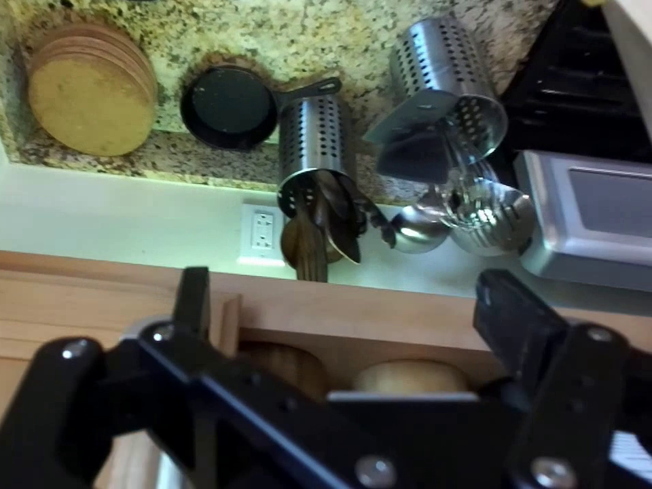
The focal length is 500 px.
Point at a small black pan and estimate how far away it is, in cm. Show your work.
Pixel: (231, 106)
Opposite edges: (254, 146), (262, 80)
Apparent span = sqrt((262 - 254)**2 + (146 - 80)**2) = 66 px
Real span ~ 11.5 cm
Distance = focal length * real span / apparent span = 500 * 11.5 / 66 = 87.1 cm
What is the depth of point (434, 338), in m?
0.318
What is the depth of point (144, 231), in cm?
76.8
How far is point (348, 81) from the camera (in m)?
0.780
